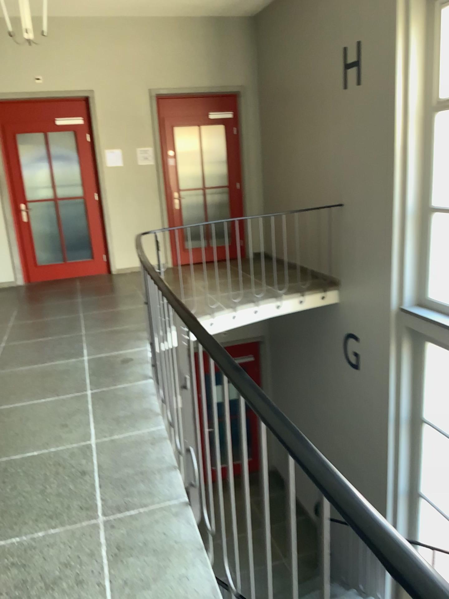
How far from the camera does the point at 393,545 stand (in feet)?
2.19

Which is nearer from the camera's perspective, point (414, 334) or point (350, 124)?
point (414, 334)

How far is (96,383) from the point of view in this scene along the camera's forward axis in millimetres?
3496

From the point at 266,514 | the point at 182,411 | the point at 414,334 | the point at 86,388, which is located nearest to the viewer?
the point at 266,514

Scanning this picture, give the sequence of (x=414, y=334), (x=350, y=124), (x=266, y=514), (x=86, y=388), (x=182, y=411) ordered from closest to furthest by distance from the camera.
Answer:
(x=266, y=514) → (x=182, y=411) → (x=86, y=388) → (x=414, y=334) → (x=350, y=124)

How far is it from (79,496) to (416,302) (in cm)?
357

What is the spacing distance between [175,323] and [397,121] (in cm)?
330

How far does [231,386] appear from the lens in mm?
1319

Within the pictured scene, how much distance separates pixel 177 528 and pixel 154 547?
0.42 ft

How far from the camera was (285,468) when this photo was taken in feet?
3.28

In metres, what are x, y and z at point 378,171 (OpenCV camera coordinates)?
(1.42, -1.17, 4.65)

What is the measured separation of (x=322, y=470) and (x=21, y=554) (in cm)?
163

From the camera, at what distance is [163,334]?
2232 millimetres

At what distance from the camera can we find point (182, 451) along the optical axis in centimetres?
226

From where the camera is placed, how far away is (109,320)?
16.2ft

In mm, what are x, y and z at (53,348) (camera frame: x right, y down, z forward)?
(-1454, 431, 4254)

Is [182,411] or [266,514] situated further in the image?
[182,411]

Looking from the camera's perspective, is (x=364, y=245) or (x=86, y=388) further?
(x=364, y=245)

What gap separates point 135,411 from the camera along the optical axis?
3051mm

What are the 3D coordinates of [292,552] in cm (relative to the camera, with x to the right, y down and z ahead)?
(14, 52, 103)

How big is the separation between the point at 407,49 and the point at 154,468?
12.8ft

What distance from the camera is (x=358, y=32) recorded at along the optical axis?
4656 millimetres

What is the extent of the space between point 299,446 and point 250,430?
1.02ft
